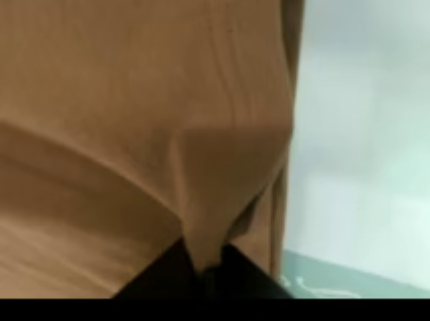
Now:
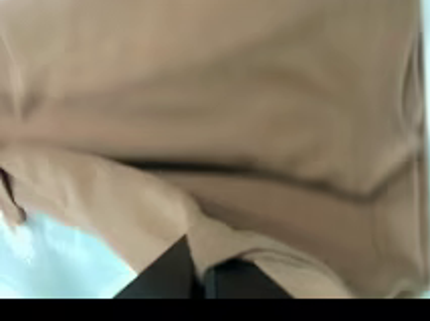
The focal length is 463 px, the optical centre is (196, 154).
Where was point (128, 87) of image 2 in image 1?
out of view
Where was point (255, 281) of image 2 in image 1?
on the gripper
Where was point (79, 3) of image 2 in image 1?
out of view
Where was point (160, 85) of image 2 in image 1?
out of view
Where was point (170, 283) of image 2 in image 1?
on the gripper
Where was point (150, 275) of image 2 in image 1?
on the gripper
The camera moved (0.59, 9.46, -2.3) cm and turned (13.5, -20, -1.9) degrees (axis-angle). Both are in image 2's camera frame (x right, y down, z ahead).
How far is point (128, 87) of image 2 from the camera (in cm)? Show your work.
Same point in image 1: out of view, so can't triangulate
Depth by eye ≈ 30.8 cm
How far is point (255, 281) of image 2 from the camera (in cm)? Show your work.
Same point in image 1: it moves with the camera, so can't triangulate
Depth by eye ≈ 14.2 cm
